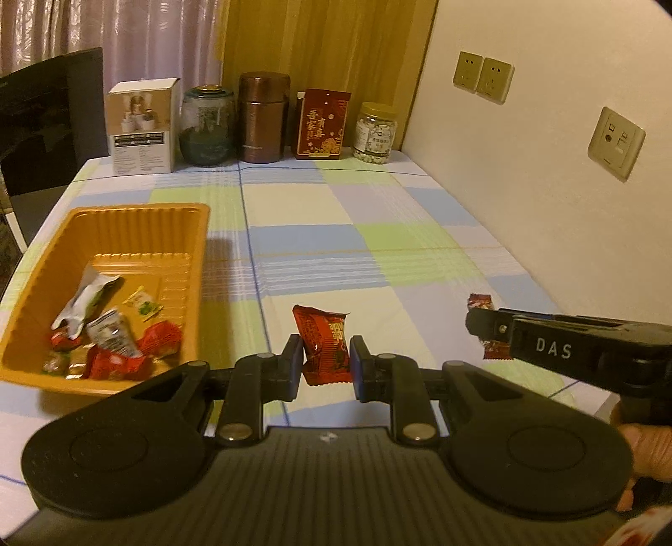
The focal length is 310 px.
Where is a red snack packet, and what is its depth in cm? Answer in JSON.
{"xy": [326, 351], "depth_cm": 15.3}
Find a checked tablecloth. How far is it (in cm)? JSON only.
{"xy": [378, 235], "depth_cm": 50.7}
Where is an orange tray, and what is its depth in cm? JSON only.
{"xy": [139, 219], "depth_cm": 36.2}
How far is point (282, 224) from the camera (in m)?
0.496
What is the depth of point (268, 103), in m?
0.579
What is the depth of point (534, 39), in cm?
36.9
